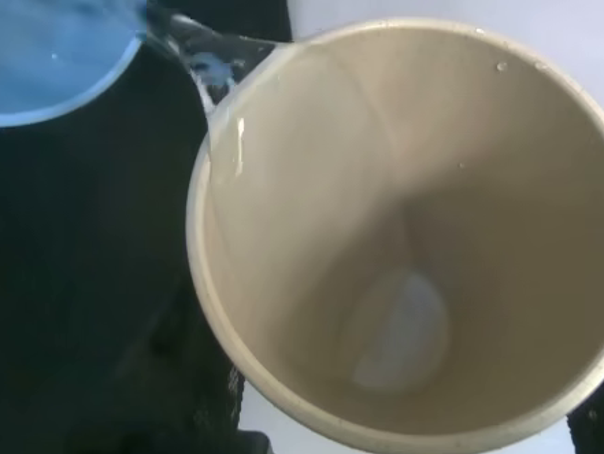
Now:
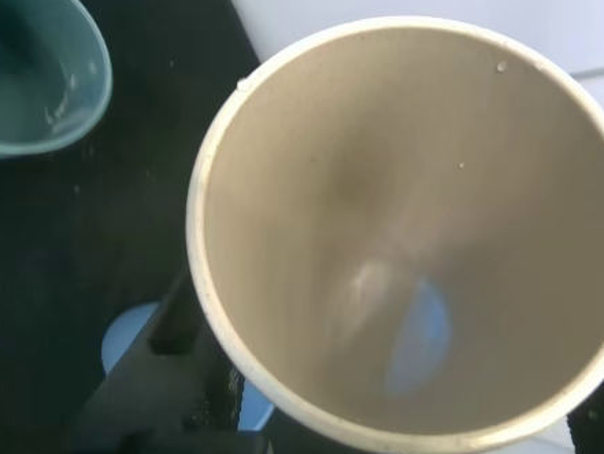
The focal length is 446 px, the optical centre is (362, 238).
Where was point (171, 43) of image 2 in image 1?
out of view
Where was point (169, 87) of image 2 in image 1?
out of view
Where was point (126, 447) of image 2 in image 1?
on the gripper
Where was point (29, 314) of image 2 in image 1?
out of view
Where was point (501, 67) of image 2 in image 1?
on the gripper
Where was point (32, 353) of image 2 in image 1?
out of view
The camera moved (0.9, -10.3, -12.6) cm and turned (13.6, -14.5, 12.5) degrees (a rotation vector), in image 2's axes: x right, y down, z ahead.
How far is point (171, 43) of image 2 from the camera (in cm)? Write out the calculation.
Match in image 1: out of view, so can't triangulate
Estimated depth ≈ 30.1 cm
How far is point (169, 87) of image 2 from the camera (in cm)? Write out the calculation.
Match in image 1: out of view, so can't triangulate
Estimated depth ≈ 30.1 cm
